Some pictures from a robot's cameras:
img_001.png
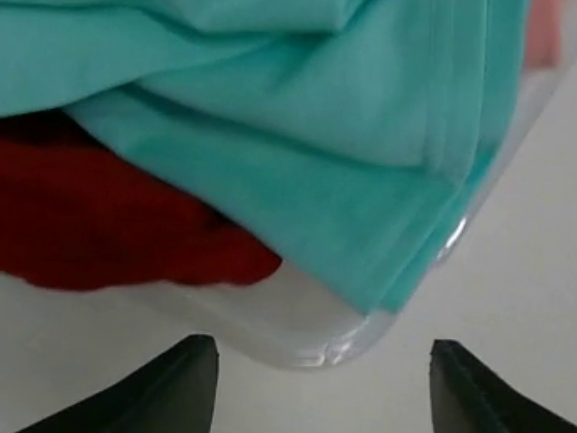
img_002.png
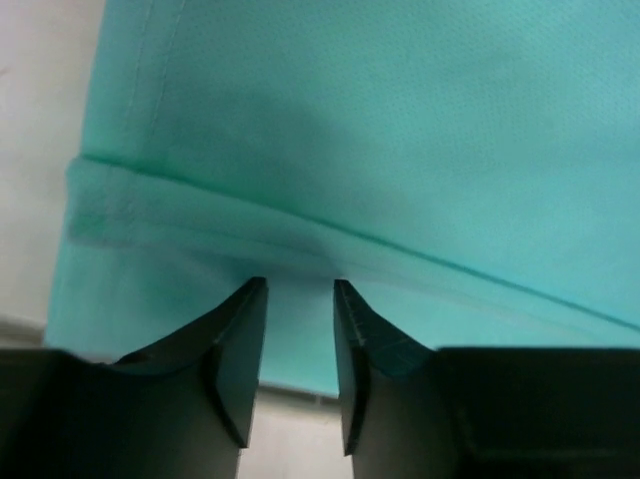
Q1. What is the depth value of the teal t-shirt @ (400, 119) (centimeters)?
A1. Somewhere near 11.9 centimeters.

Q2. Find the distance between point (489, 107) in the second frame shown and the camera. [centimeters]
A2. Depth: 11.7 centimeters.

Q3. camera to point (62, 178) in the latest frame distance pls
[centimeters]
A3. 12.4 centimeters.

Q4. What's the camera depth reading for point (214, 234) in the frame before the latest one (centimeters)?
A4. 21.4 centimeters or so.

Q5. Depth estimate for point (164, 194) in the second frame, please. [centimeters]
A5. Estimated at 12.6 centimeters.

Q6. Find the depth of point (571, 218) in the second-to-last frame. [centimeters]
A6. Somewhere near 36.6 centimeters.

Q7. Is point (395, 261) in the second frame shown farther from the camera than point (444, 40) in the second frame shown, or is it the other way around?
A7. Point (395, 261) in the second frame shown lies farther out.

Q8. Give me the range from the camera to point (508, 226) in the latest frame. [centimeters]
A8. The camera is 14.8 centimeters from point (508, 226) in the latest frame.

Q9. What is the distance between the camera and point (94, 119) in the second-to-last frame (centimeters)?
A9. Its depth is about 21.1 centimeters.

